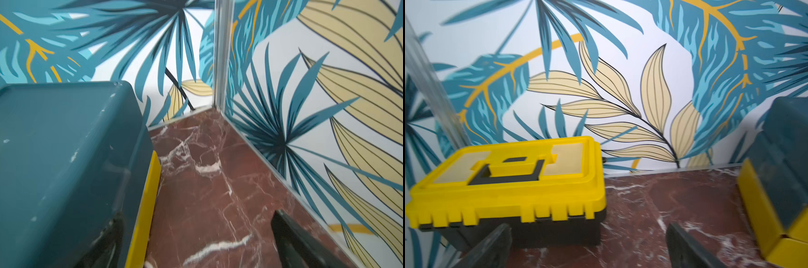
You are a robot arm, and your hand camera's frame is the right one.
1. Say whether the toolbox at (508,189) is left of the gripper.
Yes.
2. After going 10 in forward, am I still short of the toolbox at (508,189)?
No.
